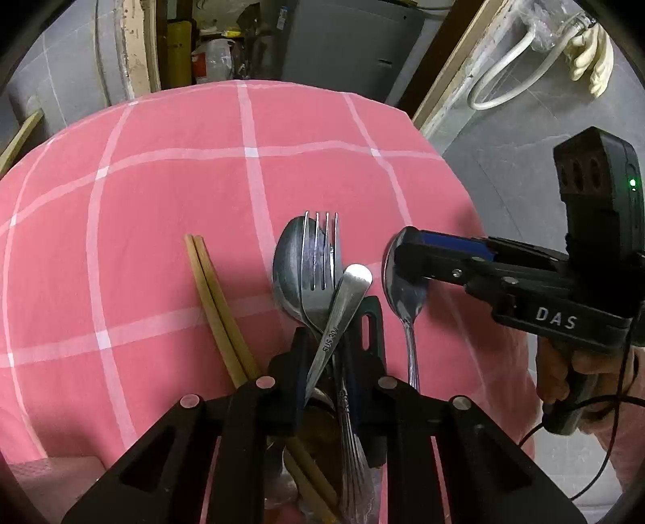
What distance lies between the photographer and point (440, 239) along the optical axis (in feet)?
0.491

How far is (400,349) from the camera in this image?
0.430 feet

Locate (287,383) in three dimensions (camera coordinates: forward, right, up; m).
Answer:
(0.079, -0.013, -0.038)

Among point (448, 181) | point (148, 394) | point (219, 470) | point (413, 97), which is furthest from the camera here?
point (413, 97)

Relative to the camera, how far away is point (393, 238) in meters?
0.158

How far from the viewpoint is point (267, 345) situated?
0.376 ft

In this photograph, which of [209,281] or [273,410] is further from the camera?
[209,281]

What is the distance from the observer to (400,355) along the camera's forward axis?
0.129 metres

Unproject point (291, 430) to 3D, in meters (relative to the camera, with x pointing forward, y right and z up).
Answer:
(0.064, -0.010, -0.048)

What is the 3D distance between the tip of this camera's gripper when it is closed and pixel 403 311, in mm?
49

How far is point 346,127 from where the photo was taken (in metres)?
0.188

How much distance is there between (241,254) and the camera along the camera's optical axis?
0.410ft

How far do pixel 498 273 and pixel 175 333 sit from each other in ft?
0.499

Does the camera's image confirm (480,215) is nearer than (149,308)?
No

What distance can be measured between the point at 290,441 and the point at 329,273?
3.46 inches

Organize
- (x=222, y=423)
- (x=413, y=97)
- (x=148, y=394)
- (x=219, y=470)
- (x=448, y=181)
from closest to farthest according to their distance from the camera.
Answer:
(x=219, y=470), (x=222, y=423), (x=148, y=394), (x=448, y=181), (x=413, y=97)

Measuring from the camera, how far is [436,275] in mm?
125

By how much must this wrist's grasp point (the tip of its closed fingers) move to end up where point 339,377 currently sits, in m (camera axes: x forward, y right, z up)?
(-0.021, 0.007, -0.015)

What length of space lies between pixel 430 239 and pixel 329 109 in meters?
0.148

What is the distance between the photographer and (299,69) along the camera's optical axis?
0.623 meters

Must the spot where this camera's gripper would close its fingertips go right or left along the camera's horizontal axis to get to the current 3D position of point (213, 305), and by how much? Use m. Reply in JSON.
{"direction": "left", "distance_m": 0.052}

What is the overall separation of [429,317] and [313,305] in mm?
75

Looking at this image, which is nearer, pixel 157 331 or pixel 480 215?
pixel 157 331

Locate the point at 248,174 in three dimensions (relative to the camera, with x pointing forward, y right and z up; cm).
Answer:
(14.2, -4.7, 6.1)

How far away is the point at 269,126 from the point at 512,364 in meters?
0.269

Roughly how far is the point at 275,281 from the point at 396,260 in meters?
0.070

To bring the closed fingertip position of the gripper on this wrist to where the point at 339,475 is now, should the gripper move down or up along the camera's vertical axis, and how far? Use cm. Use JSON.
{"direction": "down", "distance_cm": 7.0}
